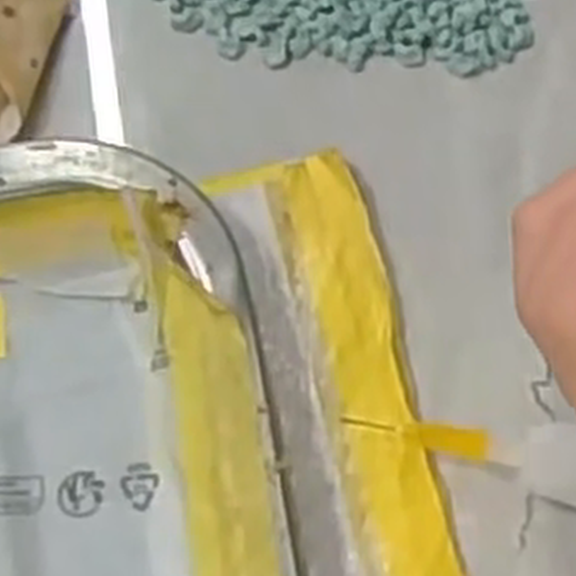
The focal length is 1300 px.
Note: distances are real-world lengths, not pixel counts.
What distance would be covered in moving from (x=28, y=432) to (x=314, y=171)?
88 mm

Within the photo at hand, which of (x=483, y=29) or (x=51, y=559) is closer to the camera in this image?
(x=51, y=559)

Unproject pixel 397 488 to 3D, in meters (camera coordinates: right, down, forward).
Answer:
(0.024, 0.042, 0.284)

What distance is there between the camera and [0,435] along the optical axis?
0.285m

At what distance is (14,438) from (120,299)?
1.47 inches

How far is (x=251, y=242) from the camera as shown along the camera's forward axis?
30.2 centimetres

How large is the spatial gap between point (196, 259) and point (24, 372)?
4.7cm

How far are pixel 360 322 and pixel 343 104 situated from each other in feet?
0.197

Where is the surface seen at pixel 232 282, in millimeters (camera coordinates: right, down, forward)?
(-12, -1, 280)

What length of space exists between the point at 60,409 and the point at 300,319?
56 millimetres

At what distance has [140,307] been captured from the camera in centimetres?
29.3

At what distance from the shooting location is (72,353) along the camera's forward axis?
293 millimetres

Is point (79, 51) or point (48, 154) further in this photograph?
point (79, 51)

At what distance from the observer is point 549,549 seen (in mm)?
281

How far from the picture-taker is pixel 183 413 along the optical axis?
277 mm

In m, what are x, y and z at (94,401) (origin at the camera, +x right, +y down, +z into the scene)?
(-0.042, 0.024, 0.289)

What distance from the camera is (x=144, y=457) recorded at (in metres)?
0.284

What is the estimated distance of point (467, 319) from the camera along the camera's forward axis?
299 millimetres

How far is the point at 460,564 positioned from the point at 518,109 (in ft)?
0.369

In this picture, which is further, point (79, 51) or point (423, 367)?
point (79, 51)

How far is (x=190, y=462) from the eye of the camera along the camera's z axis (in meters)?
0.274
